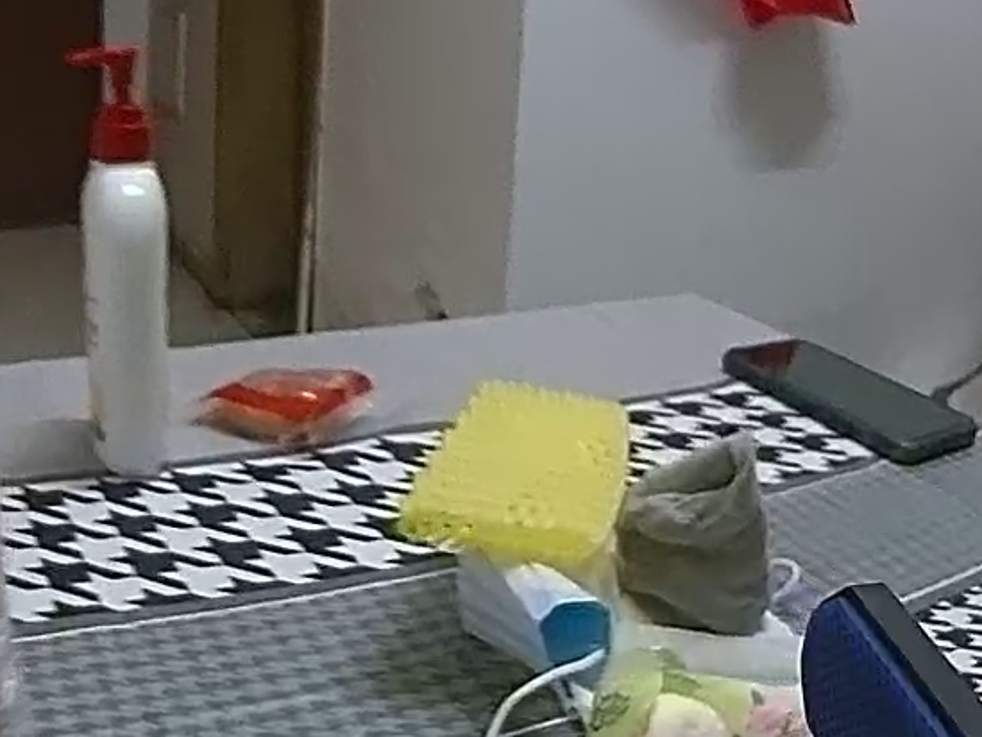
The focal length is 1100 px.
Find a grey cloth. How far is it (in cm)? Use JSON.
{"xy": [696, 535], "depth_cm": 37.1}
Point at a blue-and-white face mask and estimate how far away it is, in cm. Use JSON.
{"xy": [524, 609], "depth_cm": 32.8}
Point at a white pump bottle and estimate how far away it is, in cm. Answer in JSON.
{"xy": [127, 317], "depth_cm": 49.6}
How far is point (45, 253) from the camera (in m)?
3.674
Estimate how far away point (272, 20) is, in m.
2.968
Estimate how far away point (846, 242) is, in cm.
190.5
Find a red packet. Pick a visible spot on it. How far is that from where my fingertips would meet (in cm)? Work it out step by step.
Where the fingertips would meet: pixel (340, 557), depth ~ 13.1 cm
Red packet: pixel (281, 398), depth ~ 56.6 cm
Ahead = object depth - fingertip depth = 56.6 - 13.1 = 43.5 cm
Right of the fingertips ~ -3.1 cm
Down from the fingertips ~ 3.1 cm
Straight-line distance = sqrt(ahead**2 + right**2 + down**2) = sqrt(43.5**2 + (-3.1)**2 + 3.1**2) = 43.7 cm
